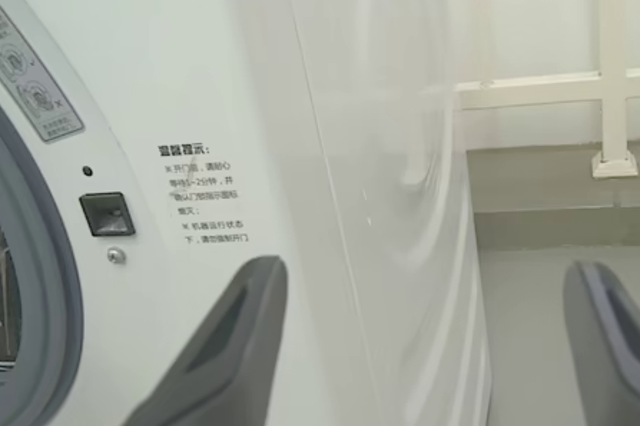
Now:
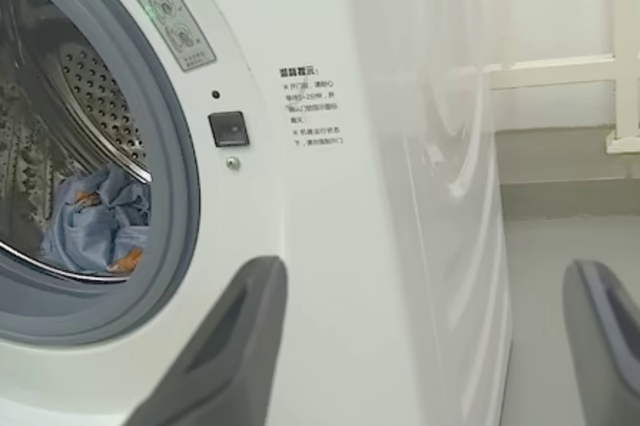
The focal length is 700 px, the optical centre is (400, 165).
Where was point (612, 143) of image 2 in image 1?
[598, 166]
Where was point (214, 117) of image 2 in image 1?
[87, 200]
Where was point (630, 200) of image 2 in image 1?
[617, 231]
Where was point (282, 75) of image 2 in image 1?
[163, 154]
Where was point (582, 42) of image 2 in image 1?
[563, 59]
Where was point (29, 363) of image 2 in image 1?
out of view
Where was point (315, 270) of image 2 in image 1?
hidden
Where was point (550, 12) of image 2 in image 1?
[529, 27]
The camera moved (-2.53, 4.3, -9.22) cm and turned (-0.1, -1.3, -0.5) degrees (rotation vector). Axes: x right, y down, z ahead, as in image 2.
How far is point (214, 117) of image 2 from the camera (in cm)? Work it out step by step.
Match in image 1: (87, 200)
Lens distortion: small
Without the rotation = (87, 200) rotated by (0.1, 1.3, 0.5) degrees = (106, 196)
Parallax in x = 106 − 214 = -108 px
Pixels from centre = 106 − 400 = -294 px
Depth = (focal length × move right − pixels from centre × move ahead) ÷ parallax = (700 × (-2.53) − (-294) × (-9.22)) ÷ (-108) = (-1771 − 2710.68) ÷ (-108) = -4481.68 ÷ (-108) = 41.5 cm
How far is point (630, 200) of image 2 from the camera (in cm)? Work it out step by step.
Match in image 1: (617, 231)
Lens distortion: small
Without the rotation = (617, 231) rotated by (0.1, 1.3, 0.5) degrees = (634, 232)
Parallax in y = 232 − 200 = 32 px
Pixels from centre = 232 − 165 = 67 px
Depth = (focal length × move down − pixels from centre × move ahead) ÷ parallax = (700 × 4.3 − 67 × (-9.22)) ÷ 32 = (3010 − (-617.74)) ÷ 32 = 3627.74 ÷ 32 = 113.4 cm
